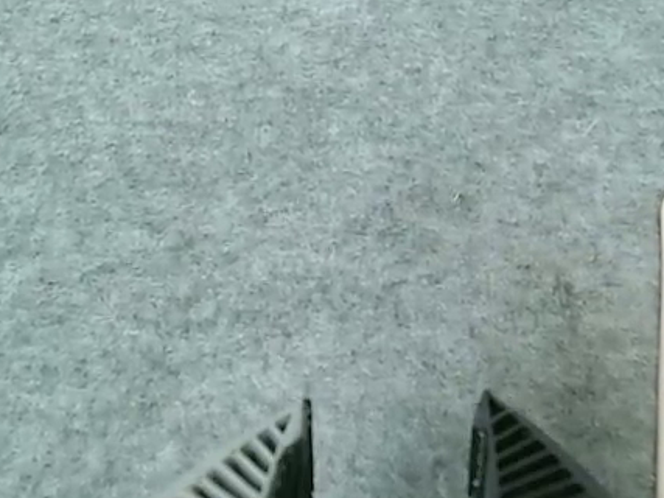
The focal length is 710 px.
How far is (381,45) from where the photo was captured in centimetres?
24.3

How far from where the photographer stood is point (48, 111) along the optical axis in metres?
0.22

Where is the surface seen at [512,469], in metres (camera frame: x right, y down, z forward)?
(0.026, 0.032, 0.100)

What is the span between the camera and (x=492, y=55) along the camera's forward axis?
0.24 meters

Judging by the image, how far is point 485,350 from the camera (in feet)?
0.61

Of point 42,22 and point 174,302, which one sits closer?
point 174,302

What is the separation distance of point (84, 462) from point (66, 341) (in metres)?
0.03

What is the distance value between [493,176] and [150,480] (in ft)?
0.42

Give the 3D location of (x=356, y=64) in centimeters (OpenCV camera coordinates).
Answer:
(0.8, -6.1, 23.9)

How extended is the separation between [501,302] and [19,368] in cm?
12.7

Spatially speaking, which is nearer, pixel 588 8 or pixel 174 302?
pixel 174 302

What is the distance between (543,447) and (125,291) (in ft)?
0.41

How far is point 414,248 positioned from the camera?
0.662ft

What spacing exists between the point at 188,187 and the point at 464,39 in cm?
10.8

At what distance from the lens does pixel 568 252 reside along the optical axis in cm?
20.3

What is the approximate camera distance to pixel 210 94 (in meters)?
0.23

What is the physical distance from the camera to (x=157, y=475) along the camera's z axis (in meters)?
0.17

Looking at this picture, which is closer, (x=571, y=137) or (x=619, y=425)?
(x=619, y=425)

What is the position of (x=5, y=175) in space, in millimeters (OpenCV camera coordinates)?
(-94, -21, 211)

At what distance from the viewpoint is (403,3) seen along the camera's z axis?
254 mm

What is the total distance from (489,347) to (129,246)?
0.10 metres
